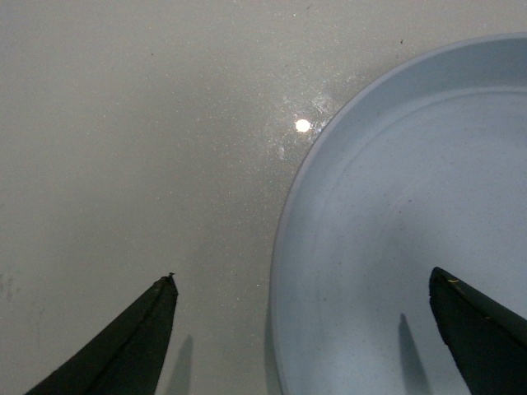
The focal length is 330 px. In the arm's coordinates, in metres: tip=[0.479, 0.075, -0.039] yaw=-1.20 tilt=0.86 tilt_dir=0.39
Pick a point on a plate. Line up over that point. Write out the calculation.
Plate: at (395, 248)
Spot straight below the gripper: (288, 278)
Gap right in the picture ≈ 0.045 m
Gap up in the picture ≈ 0.014 m
Picture right, in the arm's axes = (cos(yaw), sin(yaw)) = (cos(-1.20), sin(-1.20)) = (0.362, -0.932)
Picture up, in the arm's axes = (-sin(yaw), cos(yaw)) = (0.932, 0.362)
Move = gap right × picture right + gap up × picture up = 0.045 × (0.362, -0.932) + 0.014 × (0.932, 0.362) = (0.029, -0.037) m
Goal = tip + move = (0.479, 0.075) + (0.029, -0.037) = (0.508, 0.038) m
Length of the move = √(0.029² + (-0.037)²) = 0.047 m
Lined up before the move (within 0.02 m)? 0.047 ≥ 0.02, so no
